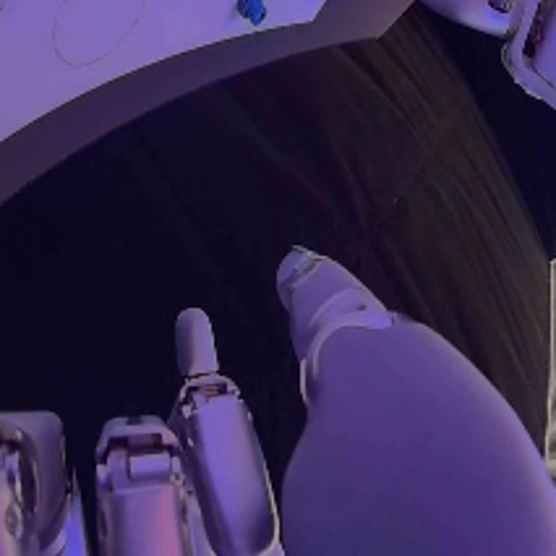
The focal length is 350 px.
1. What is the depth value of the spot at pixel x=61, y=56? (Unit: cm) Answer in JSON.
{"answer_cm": 18.2}
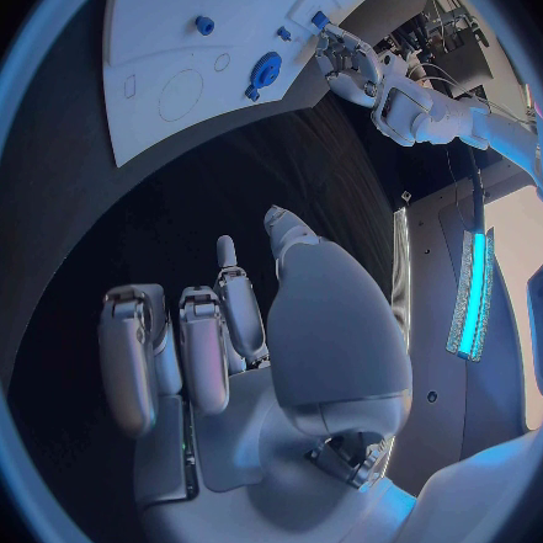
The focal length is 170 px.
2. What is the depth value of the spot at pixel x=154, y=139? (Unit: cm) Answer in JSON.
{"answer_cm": 16.4}
